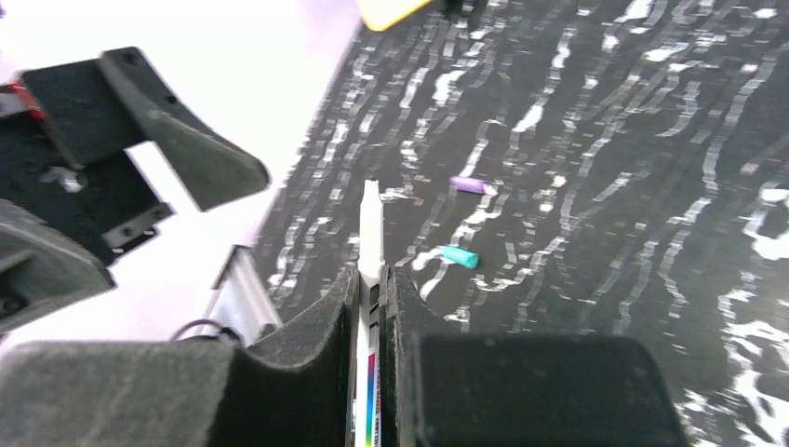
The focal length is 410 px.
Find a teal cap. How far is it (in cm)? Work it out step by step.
Location: (461, 256)
Edge pixels: (441, 250), (477, 263)
Span in the image = sqrt((477 - 441)^2 + (263 - 250)^2) = 38 px
Actual span: about 3.5 cm
Depth = focal length * actual span / span in the image = 410 * 3.5 / 38 = 37.8 cm
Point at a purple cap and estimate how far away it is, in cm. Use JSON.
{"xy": [472, 185], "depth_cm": 36.2}
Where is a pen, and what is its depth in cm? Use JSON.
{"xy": [370, 209], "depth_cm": 14.2}
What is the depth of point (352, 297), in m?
0.11
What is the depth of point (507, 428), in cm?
3.0
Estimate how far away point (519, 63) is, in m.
0.37
